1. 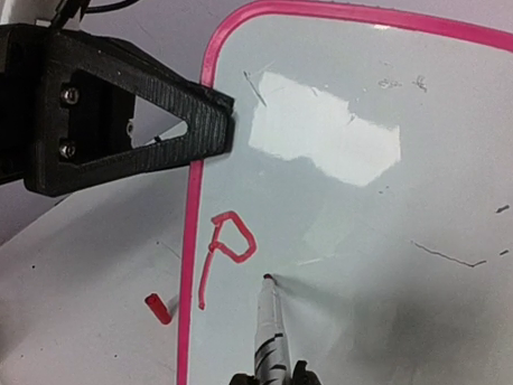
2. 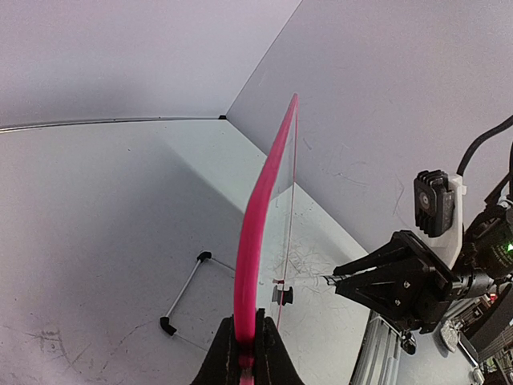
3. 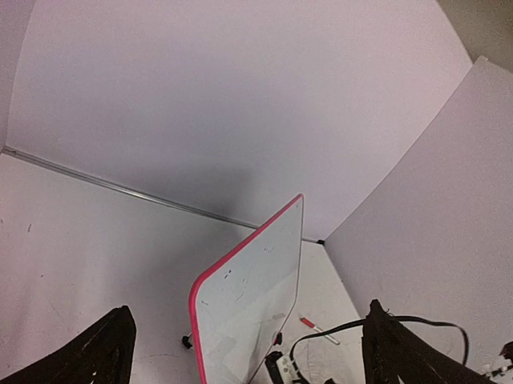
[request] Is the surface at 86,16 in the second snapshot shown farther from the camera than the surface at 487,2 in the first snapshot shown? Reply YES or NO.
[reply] NO
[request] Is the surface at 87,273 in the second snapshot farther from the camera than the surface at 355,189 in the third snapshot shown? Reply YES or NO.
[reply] NO
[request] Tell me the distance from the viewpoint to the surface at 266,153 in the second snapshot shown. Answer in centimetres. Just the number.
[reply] 90.7
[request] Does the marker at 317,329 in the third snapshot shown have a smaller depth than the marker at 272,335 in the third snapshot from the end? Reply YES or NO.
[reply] NO
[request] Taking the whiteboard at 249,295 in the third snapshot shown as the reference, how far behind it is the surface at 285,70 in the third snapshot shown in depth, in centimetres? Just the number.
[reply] 23.8
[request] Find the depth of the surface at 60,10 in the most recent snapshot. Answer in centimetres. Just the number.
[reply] 37.9
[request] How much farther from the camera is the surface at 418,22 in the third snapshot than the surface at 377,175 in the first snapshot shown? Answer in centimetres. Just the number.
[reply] 44.3
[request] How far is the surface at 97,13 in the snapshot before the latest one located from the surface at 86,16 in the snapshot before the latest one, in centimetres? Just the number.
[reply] 2.3
